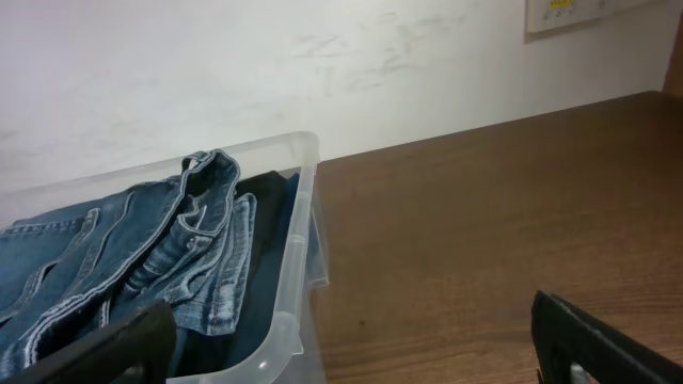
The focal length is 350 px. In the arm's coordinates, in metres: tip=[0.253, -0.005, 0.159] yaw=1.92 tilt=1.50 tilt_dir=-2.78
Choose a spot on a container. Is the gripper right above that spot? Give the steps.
Container: pixel (285, 362)
Where the gripper would land: below the picture
Offset right in the picture: about -0.035 m
Offset up in the picture: about 0.028 m
Picture right, in the arm's axes = (cos(yaw), sin(yaw)) = (cos(1.92), sin(1.92)) = (-0.342, 0.940)
Picture up, in the arm's axes = (-sin(yaw), cos(yaw)) = (-0.940, -0.342)
Move = offset right * picture right + offset up * picture up = -0.035 * (-0.342, 0.940) + 0.028 * (-0.940, -0.342) = (-0.014, -0.042) m
New position = tip + move = (0.253, -0.005) + (-0.014, -0.042) = (0.239, -0.047) m
Distance to move = sqrt((-0.014)^2 + (-0.042)^2) = 0.044 m
Lined up (within 0.02 m)? 0.044 >= 0.02, so no
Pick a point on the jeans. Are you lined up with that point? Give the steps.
Jeans: pixel (91, 241)
Where the gripper would land: below the picture
Offset right in the picture: about -0.219 m
Offset up in the picture: about 0.158 m
Picture right, in the arm's axes = (cos(yaw), sin(yaw)) = (cos(1.92), sin(1.92)) = (-0.342, 0.940)
Picture up, in the arm's axes = (-sin(yaw), cos(yaw)) = (-0.940, -0.342)
Move = offset right * picture right + offset up * picture up = -0.219 * (-0.342, 0.940) + 0.158 * (-0.940, -0.342) = (-0.074, -0.260) m
New position = tip + move = (0.253, -0.005) + (-0.074, -0.260) = (0.179, -0.265) m
Distance to move = sqrt((-0.074)^2 + (-0.260)^2) = 0.270 m
Lined up (within 0.02 m)? 0.270 >= 0.02, so no
